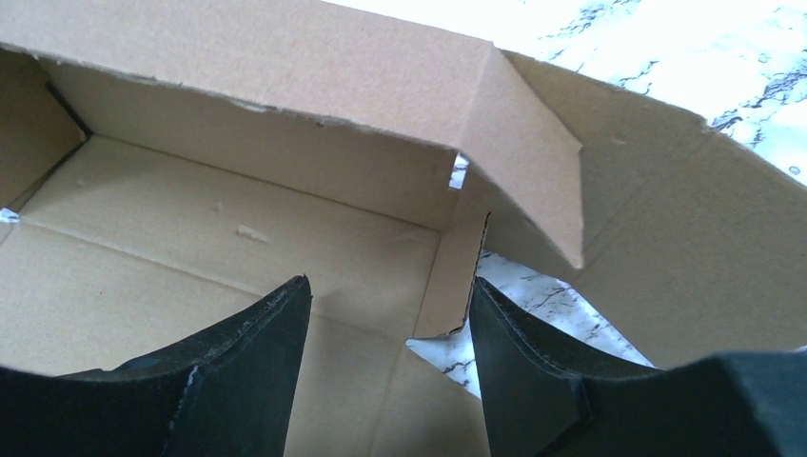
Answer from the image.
How much lateral travel brings the tool tip in line with the box located at (236,133)? (in centimetres) Use a full sentence.
Answer:
The arm's lateral step to align the jaws with the box located at (236,133) is 5.9 cm left.
What's the distance from my viewpoint to the box located at (236,133)? (in centimetres) Use a full sentence.
Answer:
The estimated depth of the box located at (236,133) from the camera is 16.0 cm.
